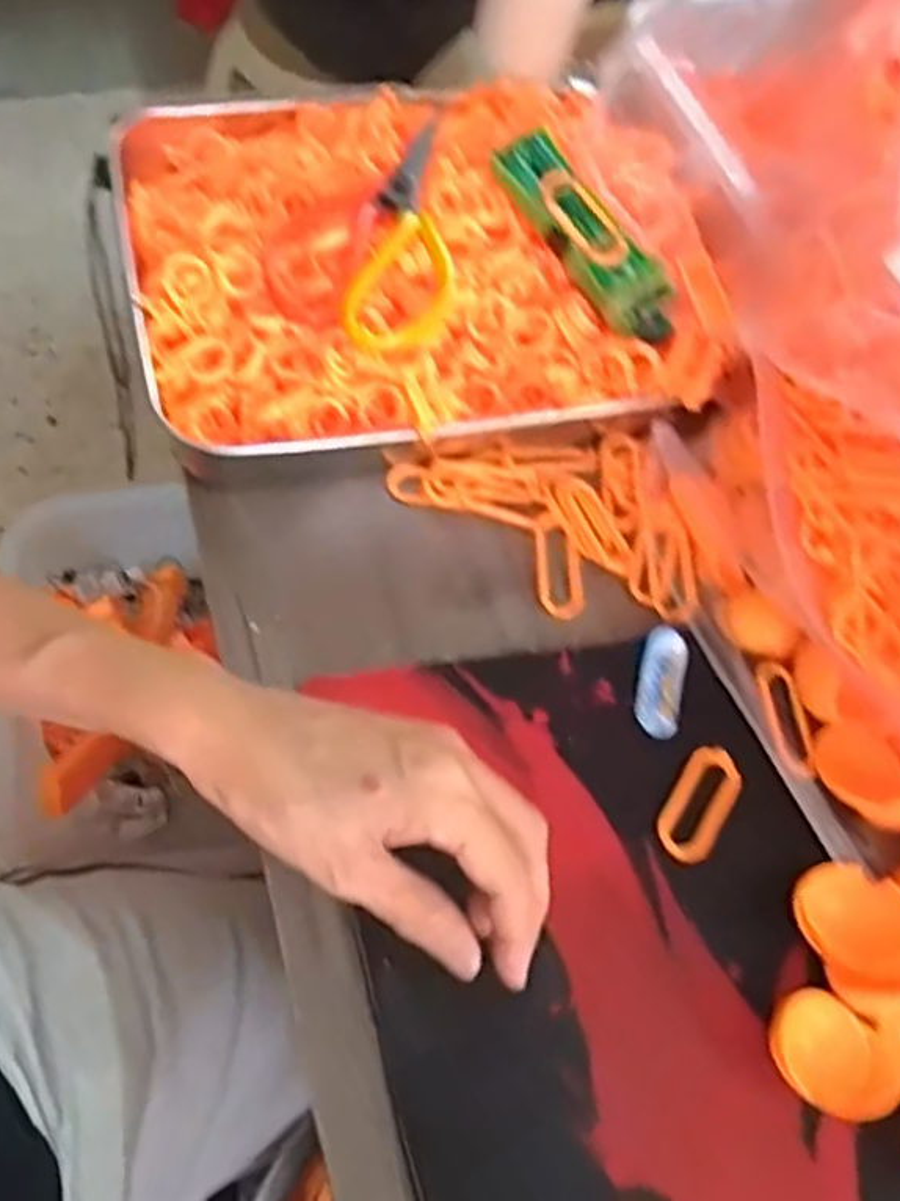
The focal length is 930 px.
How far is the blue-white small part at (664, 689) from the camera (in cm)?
44.3
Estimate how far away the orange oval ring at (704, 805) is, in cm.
41.6
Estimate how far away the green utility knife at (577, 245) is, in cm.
46.3
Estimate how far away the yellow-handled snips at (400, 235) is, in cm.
46.1
